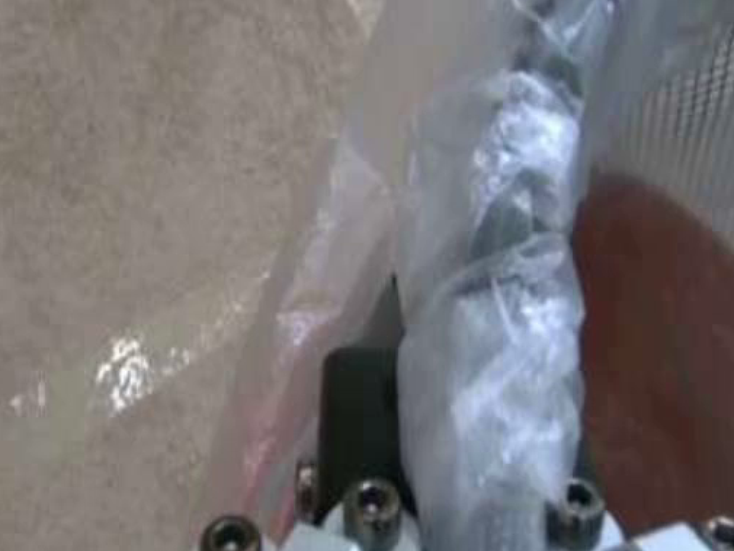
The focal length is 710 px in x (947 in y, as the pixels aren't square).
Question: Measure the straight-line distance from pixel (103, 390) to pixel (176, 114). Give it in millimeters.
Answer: About 197 millimeters.

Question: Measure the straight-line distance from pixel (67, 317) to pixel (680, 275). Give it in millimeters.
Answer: About 442 millimeters.

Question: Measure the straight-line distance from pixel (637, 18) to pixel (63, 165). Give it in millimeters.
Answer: About 512 millimeters.

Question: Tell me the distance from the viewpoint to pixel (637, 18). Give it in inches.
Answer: About 5.1 inches.

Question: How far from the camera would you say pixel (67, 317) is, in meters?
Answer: About 0.520 meters.

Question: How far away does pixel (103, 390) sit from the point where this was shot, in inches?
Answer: About 20.3 inches.

